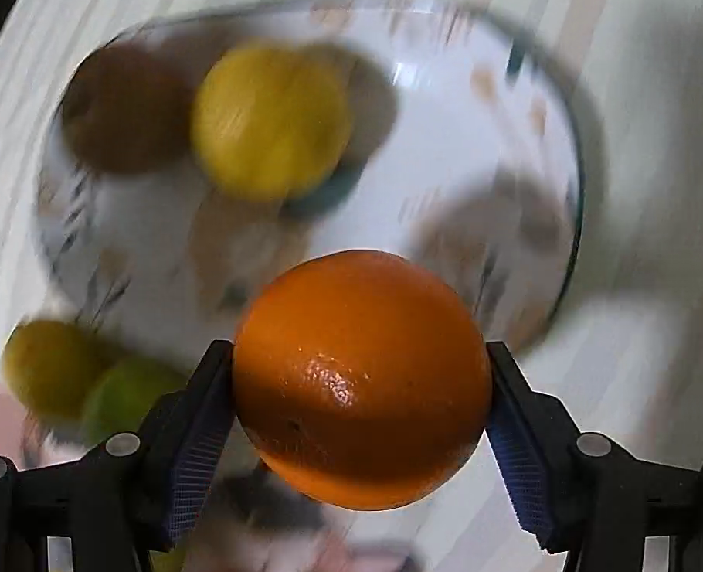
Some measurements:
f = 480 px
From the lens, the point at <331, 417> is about 8.8 centimeters away.
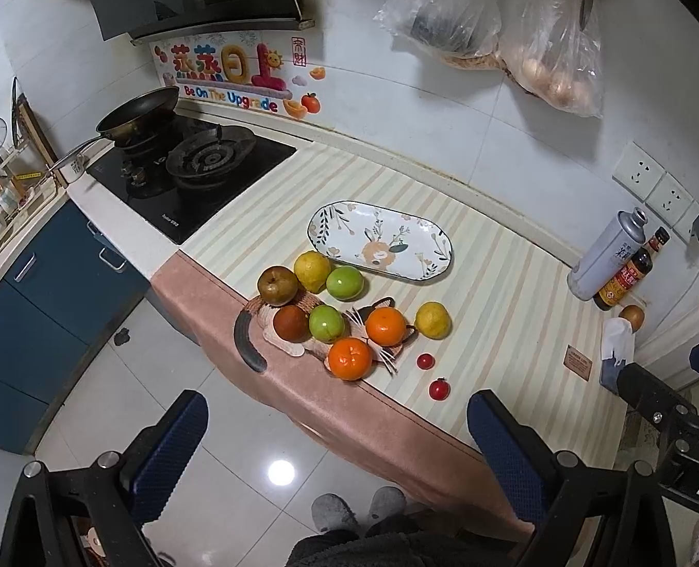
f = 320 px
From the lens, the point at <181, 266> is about 57.1 centimeters away.
